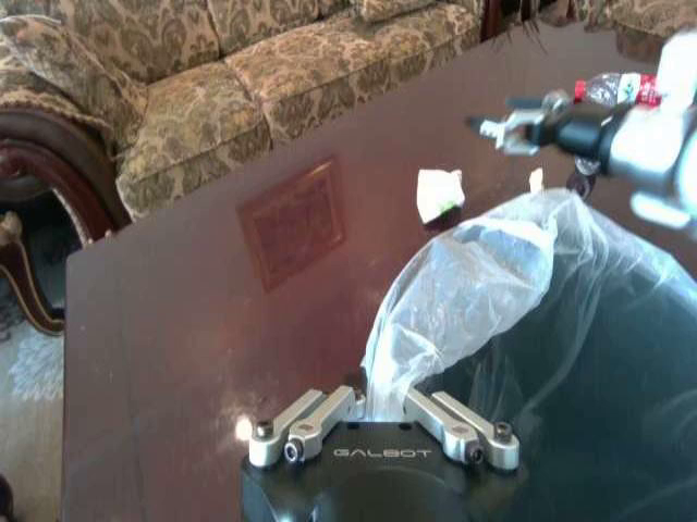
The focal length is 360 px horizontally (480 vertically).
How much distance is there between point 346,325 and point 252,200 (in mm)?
394

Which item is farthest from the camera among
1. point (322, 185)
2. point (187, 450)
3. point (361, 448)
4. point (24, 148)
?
point (24, 148)

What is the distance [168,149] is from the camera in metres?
1.208

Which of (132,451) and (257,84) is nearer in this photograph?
(132,451)

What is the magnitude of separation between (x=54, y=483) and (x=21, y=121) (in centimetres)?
80.4

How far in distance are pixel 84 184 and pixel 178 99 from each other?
43.2 centimetres

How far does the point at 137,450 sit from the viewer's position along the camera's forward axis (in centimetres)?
52.7

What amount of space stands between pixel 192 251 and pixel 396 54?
3.621ft

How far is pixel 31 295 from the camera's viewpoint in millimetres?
1279

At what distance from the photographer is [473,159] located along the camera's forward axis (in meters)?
0.855

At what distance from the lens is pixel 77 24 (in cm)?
140.8

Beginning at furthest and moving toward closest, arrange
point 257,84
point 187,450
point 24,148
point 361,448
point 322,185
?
point 257,84, point 24,148, point 322,185, point 187,450, point 361,448

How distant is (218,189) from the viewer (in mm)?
902

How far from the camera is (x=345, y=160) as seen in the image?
918 mm

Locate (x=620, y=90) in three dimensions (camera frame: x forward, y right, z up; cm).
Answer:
(87.3, 66.3, 31.8)

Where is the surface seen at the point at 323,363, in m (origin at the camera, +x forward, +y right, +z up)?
(0.574, -0.046, -0.123)

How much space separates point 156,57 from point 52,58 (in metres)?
0.523

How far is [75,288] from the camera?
2.492ft

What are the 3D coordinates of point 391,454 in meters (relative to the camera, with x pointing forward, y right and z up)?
(0.132, 0.015, -0.054)

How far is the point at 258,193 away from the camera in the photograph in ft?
2.890

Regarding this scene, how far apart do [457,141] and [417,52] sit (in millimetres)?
770

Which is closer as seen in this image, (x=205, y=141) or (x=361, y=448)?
(x=361, y=448)

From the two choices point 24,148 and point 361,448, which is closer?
point 361,448
